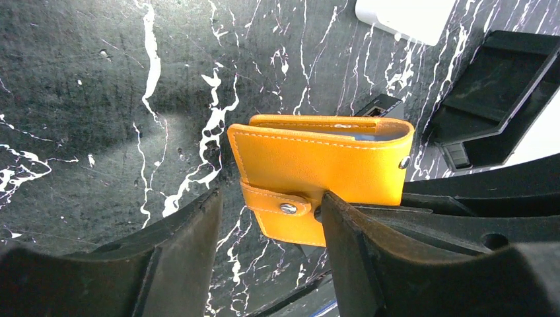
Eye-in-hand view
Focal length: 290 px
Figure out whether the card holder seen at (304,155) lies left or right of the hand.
Easy: right.
